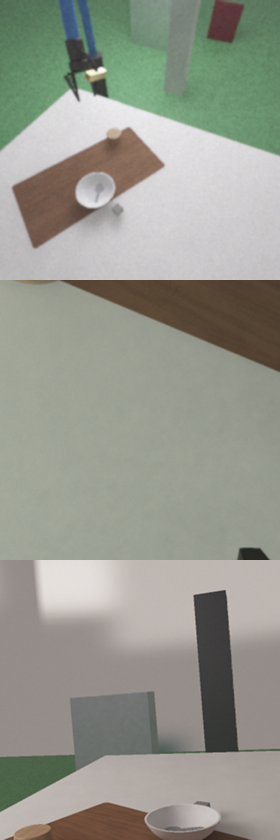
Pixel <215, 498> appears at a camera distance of 25.2 centimetres.
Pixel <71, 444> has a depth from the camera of 22.1 centimetres.
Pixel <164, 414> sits 23.6 centimetres from the camera.
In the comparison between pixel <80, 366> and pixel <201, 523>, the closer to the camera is pixel <80, 366>.
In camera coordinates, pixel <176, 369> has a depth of 23.5 centimetres.
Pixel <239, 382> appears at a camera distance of 24.8 centimetres.
